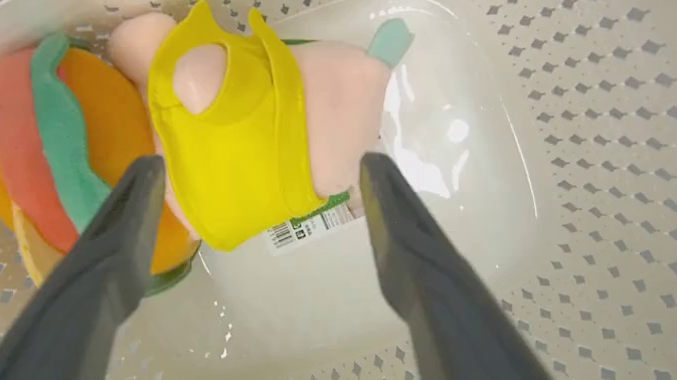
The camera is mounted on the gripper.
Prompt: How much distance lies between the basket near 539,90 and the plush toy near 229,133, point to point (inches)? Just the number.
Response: 6.6

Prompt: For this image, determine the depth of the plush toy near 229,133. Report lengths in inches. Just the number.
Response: 7.1

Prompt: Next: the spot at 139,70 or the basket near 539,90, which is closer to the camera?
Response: spot at 139,70

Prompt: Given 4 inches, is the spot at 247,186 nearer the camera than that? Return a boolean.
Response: False

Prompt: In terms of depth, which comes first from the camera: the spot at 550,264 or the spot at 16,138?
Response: spot at 16,138

